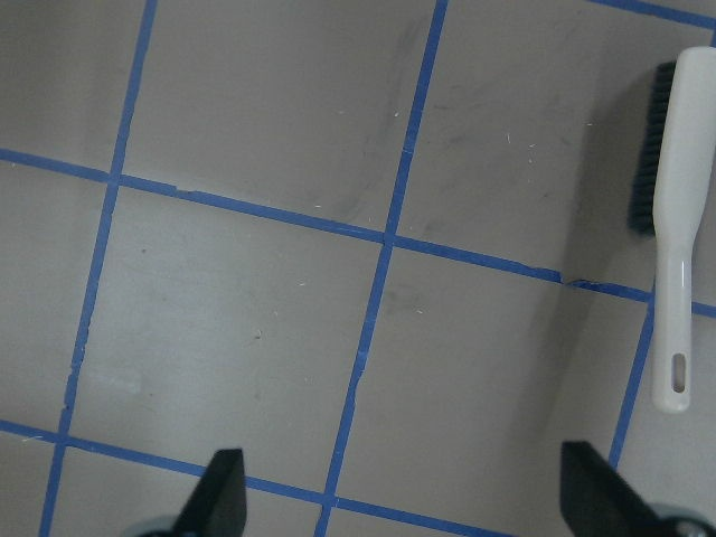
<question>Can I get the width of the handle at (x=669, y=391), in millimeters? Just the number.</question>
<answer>25</answer>
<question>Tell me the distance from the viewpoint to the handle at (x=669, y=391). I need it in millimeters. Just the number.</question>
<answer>365</answer>
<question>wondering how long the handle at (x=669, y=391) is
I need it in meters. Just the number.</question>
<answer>0.122</answer>
